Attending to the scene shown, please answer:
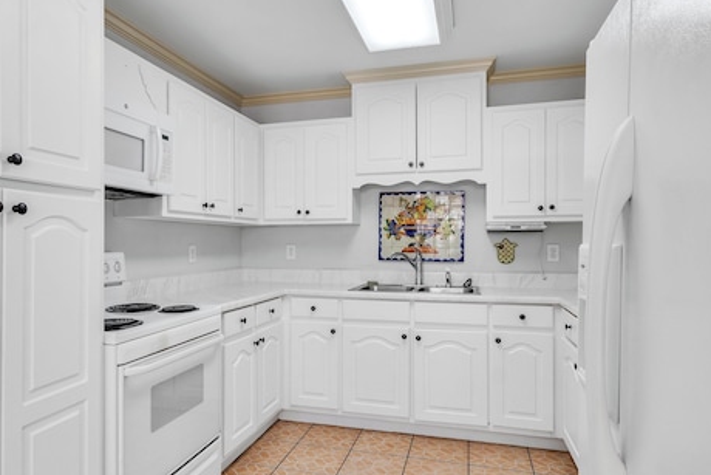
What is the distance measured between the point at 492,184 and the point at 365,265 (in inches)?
44.1

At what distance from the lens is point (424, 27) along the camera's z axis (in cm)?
250

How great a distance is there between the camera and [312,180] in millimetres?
3635

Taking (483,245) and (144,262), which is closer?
(144,262)

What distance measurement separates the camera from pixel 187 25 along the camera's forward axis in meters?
2.67

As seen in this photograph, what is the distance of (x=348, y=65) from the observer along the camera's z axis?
337 cm

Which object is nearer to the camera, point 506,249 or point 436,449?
point 436,449

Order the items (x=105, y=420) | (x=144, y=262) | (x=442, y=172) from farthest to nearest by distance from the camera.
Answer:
(x=442, y=172), (x=144, y=262), (x=105, y=420)

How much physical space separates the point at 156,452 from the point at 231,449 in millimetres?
734

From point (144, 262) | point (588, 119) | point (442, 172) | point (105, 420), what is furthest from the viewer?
point (442, 172)

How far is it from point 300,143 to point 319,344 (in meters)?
1.48

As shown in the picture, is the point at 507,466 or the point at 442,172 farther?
the point at 442,172

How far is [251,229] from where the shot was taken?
4083 millimetres

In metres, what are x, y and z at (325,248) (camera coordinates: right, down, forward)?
(-0.25, 0.09, 3.95)

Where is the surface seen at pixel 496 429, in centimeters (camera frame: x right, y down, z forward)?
(85, 117, 309)

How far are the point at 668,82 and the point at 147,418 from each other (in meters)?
1.94

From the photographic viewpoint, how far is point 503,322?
3.07m

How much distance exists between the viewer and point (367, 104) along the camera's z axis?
139 inches

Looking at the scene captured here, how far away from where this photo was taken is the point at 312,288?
355cm

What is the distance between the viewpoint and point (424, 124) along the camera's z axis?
344cm

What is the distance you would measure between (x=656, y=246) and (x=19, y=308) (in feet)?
4.93

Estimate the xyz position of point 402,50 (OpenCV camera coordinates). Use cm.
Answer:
(29, -118, 311)

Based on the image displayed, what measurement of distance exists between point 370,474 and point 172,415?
1.17 metres
